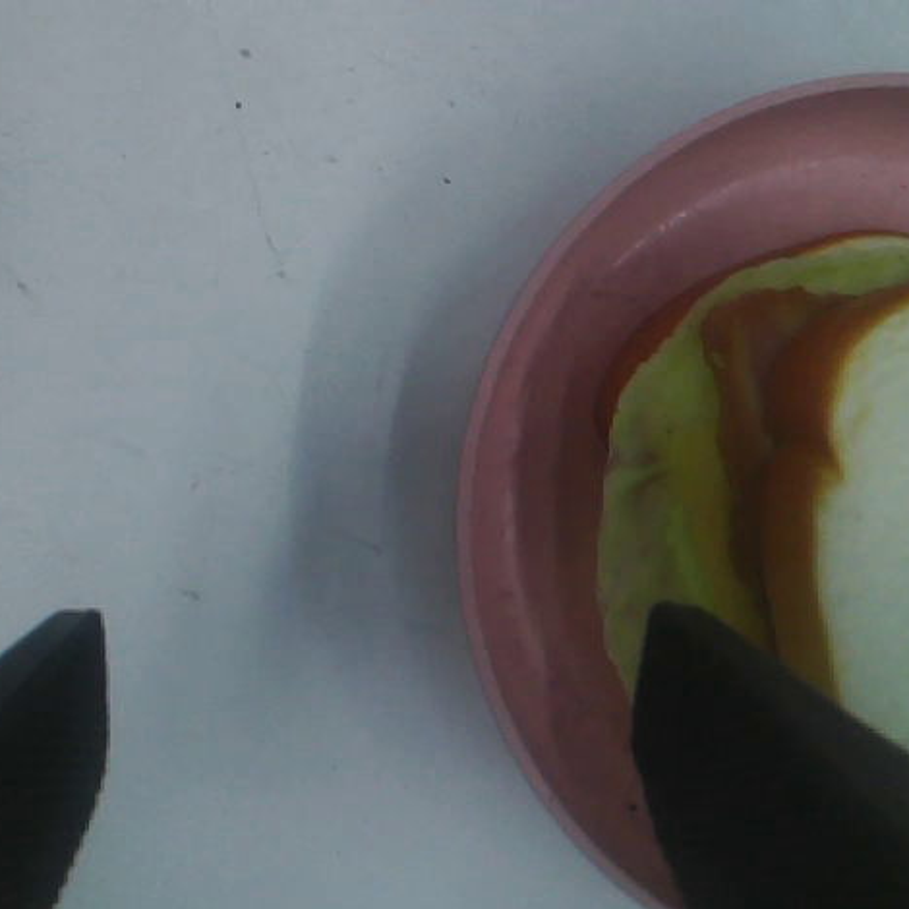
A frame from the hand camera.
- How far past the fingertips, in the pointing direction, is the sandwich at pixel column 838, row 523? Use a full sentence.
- Moving straight along its axis, the tool tip reaches the level of the sandwich at pixel column 838, row 523 after 7.2 centimetres.
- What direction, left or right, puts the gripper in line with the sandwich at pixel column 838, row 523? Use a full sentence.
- The side of the gripper that the sandwich at pixel column 838, row 523 is on is the right.
